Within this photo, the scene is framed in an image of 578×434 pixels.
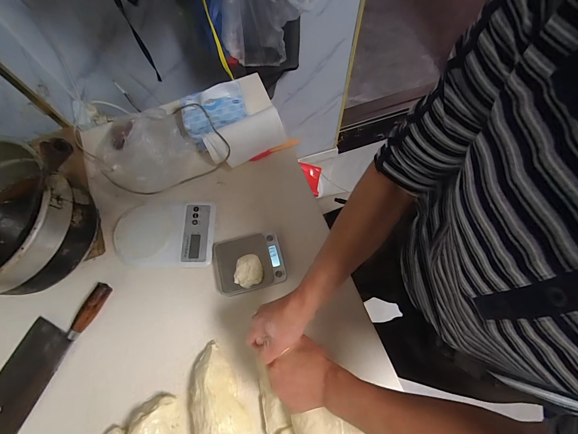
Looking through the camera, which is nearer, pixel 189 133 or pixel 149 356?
pixel 149 356

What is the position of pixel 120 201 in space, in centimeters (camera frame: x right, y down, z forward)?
(-38.2, -3.6, 65.4)

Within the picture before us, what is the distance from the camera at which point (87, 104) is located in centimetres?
79.7

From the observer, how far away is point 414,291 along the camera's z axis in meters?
0.405

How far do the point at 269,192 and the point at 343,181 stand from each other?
1022 millimetres

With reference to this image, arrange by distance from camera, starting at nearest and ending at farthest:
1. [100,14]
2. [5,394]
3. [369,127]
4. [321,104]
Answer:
1. [5,394]
2. [100,14]
3. [321,104]
4. [369,127]

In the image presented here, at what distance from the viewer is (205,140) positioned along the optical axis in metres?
0.624

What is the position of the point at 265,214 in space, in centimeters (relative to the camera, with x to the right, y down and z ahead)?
(-5.4, -0.7, 65.2)

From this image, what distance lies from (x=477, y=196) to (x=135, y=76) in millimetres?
873

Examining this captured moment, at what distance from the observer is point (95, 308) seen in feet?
1.810

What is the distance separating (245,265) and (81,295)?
34.7cm

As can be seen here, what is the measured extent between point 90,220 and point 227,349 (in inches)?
14.40

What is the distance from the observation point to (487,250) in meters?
0.214

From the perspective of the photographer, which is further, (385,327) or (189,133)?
(385,327)

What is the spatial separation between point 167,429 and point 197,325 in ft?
0.538

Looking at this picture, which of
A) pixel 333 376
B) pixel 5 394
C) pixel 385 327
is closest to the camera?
pixel 333 376

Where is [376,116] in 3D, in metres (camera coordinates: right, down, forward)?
(0.523, -0.600, 1.731)

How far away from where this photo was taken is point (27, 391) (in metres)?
0.520

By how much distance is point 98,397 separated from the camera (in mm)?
521

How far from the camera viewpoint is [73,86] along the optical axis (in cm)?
76.9

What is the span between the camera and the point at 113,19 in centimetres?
61.1

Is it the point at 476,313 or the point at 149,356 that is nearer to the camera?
the point at 476,313

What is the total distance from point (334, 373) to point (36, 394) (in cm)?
54.6
